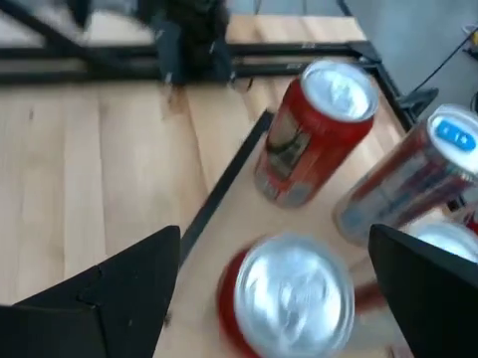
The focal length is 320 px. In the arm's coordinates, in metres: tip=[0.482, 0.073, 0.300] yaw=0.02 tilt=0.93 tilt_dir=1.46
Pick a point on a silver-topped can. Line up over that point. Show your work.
Silver-topped can: pixel (293, 292)
Where the gripper would land: (255, 271)
Offset right in the picture ≈ 0.017 m
Offset up in the picture ≈ -0.009 m
Picture right, in the arm's axes = (cos(yaw), sin(yaw)) = (cos(0.02), sin(0.02)) = (1.000, 0.020)
Picture up, in the arm's axes = (-sin(yaw), cos(yaw)) = (-0.020, 1.000)
Move = offset right × picture right + offset up × picture up = 0.017 × (1.000, 0.020) + (-0.009) × (-0.020, 1.000) = (0.017, -0.009) m
Target = tip + move = (0.482, 0.073) + (0.017, -0.009) = (0.499, 0.064) m
Distance to move = √(0.017² + (-0.009)²) = 0.019 m
Already lined up (within 0.02 m)? 0.019 < 0.02, so yes
